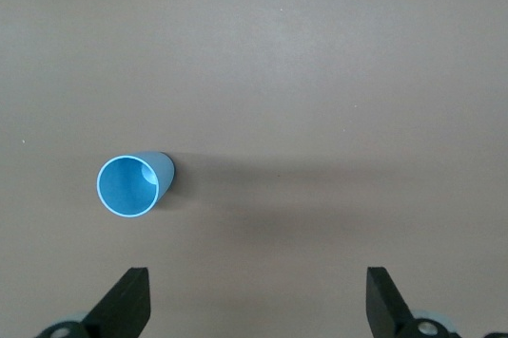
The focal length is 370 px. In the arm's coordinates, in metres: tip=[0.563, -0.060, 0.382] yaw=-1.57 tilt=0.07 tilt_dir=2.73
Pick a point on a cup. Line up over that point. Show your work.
Cup: at (134, 179)
Going straight down, the gripper lands at: (282, 139)
Error right in the picture ≈ -0.218 m
Error up in the picture ≈ -0.054 m
Picture right, in the arm's axes = (cos(yaw), sin(yaw)) = (cos(-1.57), sin(-1.57)) = (0.001, -1.000)
Picture up, in the arm's axes = (-sin(yaw), cos(yaw)) = (1.000, 0.001)
Move = error right × picture right + error up × picture up = -0.218 × (0.001, -1.000) + (-0.054) × (1.000, 0.001) = (-0.054, 0.218) m
Target = tip + move = (0.563, -0.060) + (-0.054, 0.218) = (0.509, 0.158) m
Length of the move = √((-0.054)² + 0.218²) = 0.225 m
Lined up already (within 0.02 m)? 0.225 ≥ 0.02, so no
